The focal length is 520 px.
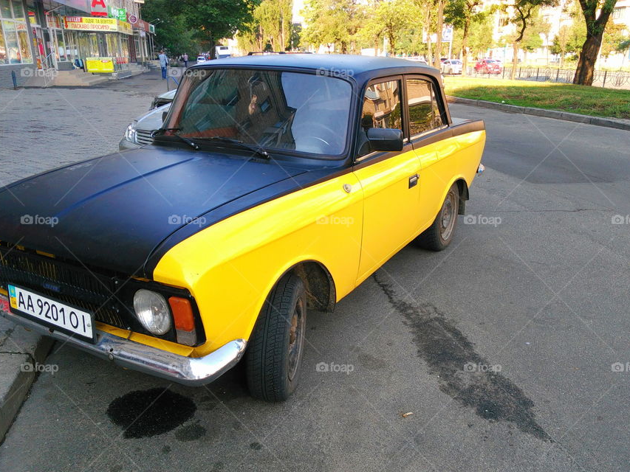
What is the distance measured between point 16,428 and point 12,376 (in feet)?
1.05

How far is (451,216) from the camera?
5.17 m

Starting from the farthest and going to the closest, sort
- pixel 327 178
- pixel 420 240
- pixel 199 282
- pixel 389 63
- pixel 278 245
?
1. pixel 420 240
2. pixel 389 63
3. pixel 327 178
4. pixel 278 245
5. pixel 199 282

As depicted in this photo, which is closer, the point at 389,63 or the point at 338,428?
the point at 338,428

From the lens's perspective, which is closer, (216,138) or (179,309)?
(179,309)

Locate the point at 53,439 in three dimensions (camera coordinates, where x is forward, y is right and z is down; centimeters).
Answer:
(254, -128, 99)

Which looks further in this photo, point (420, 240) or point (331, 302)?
point (420, 240)

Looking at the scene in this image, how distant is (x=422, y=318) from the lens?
3833mm

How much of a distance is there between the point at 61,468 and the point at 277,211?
1533mm

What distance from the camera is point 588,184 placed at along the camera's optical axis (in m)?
7.73

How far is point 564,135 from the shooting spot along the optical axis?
12.2m

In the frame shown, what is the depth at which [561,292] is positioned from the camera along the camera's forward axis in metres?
4.28

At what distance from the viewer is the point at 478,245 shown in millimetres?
5314

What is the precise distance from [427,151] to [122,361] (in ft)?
9.30

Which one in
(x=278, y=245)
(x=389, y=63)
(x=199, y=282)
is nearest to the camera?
(x=199, y=282)

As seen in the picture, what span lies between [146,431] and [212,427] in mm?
323

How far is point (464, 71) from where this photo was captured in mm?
43988

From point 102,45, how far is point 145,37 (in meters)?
23.4

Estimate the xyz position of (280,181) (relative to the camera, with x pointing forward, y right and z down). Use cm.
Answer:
(285, -19, -30)

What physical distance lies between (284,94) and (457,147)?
2.01 metres

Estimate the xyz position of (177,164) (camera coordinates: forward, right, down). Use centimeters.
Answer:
(312, -83, -43)

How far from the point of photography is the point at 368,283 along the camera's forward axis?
4.40 meters

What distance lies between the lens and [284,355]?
2609 mm
